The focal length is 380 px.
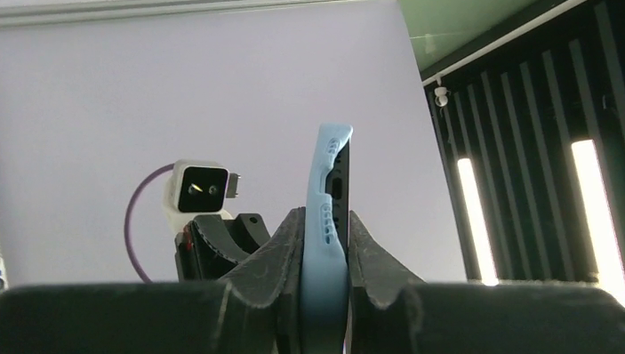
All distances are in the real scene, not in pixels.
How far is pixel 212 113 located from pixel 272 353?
2.728 feet

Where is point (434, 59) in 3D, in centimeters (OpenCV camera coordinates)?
(79.2, -76.5, 242.1)

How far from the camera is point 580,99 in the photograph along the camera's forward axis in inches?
70.02

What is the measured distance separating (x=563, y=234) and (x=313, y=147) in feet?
5.811

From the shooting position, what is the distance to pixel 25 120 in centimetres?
76.6

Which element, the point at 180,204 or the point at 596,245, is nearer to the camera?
the point at 180,204

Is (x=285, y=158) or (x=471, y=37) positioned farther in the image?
(x=471, y=37)

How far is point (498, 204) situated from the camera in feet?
7.956

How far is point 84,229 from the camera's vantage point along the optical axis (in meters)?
0.777

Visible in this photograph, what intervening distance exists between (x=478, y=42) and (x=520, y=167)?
770 millimetres

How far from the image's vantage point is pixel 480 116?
240.5cm

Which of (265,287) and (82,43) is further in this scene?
(82,43)

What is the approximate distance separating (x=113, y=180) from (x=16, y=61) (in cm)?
29.3

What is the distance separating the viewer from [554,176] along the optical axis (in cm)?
196.7

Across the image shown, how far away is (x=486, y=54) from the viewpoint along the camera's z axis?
82.81 inches

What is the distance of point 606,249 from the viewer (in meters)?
1.729

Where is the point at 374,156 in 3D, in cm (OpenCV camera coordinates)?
(15.1, -4.9, 91.6)

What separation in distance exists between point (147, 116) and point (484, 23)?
68.91 inches

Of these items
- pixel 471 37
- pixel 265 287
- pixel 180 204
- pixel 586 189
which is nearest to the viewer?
pixel 265 287

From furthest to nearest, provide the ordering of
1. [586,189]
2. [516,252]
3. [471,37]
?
[516,252], [471,37], [586,189]

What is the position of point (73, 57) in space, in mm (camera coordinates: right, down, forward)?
(-486, -244, 790)

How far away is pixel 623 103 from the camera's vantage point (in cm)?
151.6

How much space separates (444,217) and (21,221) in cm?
90.3
